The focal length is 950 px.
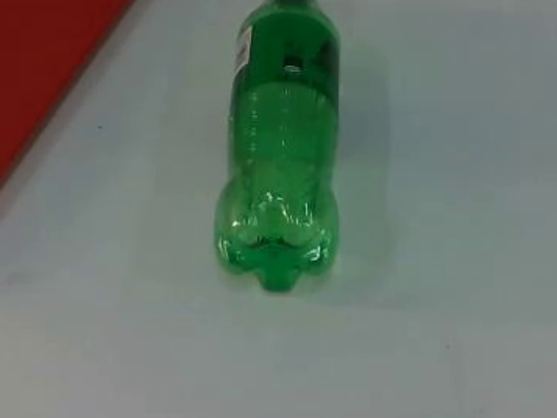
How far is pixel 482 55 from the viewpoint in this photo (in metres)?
0.603

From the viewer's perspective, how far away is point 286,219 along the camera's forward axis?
450 mm

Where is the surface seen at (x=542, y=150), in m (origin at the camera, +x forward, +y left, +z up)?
(0.546, -0.151, 0.034)

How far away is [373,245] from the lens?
50.2 cm

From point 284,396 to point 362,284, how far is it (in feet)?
0.253

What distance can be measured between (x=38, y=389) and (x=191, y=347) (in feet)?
0.241

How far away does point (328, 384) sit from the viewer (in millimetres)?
444

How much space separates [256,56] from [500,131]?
15.1cm

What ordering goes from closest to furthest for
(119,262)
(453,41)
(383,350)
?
(383,350), (119,262), (453,41)

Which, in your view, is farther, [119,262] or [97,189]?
[97,189]

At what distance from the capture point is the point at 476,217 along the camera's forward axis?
51.3 centimetres

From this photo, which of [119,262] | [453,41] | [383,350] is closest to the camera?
[383,350]

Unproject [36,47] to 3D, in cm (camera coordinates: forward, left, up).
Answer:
(61.0, 15.3, 10.2)

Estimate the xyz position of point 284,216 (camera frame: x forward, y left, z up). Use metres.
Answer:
(0.450, -0.003, -0.003)

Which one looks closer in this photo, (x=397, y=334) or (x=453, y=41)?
(x=397, y=334)

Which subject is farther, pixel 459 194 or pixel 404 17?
pixel 404 17

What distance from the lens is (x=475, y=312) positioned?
471mm

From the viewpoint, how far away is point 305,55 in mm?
515

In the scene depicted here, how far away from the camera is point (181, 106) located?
577 millimetres

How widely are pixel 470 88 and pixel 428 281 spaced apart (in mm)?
154

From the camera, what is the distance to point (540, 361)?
451mm

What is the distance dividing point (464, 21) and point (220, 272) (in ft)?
0.843

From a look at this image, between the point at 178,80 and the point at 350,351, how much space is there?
22.4cm
